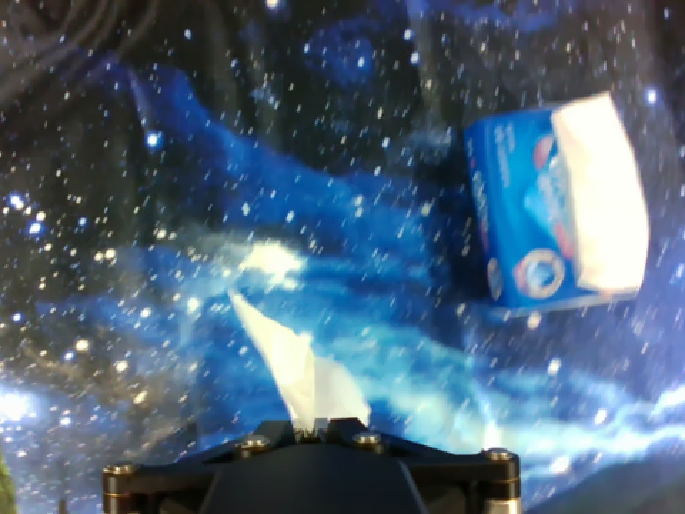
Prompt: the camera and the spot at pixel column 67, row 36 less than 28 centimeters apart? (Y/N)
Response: N

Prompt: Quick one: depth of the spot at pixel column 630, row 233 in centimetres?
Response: 44

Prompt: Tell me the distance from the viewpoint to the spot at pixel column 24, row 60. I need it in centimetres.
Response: 45

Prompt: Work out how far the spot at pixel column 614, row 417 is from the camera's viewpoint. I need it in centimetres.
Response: 50

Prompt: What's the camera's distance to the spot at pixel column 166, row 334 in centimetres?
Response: 46

